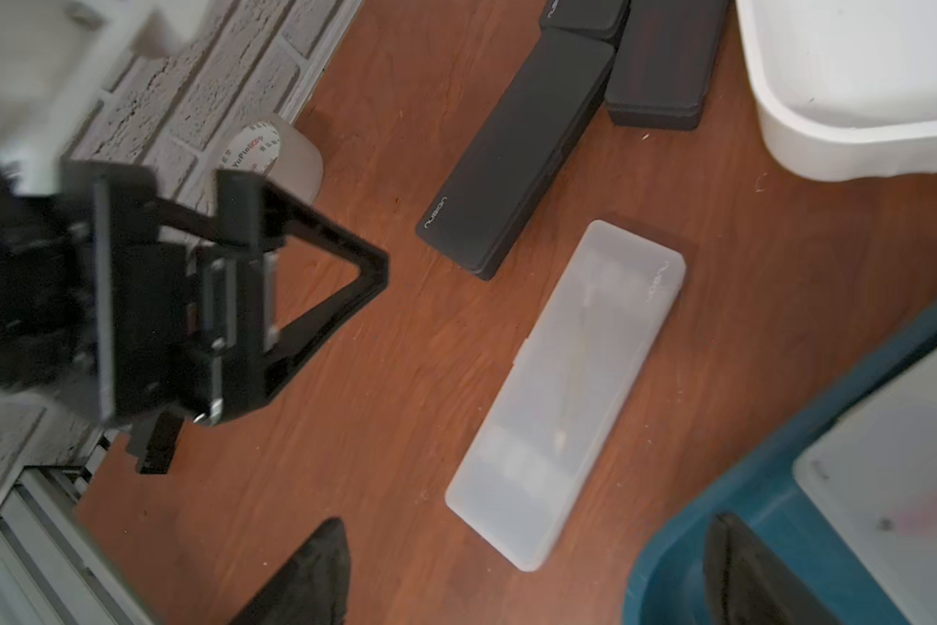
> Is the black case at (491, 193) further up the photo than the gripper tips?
yes
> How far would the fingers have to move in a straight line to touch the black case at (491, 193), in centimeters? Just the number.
28.9
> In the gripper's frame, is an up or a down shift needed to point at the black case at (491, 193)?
down
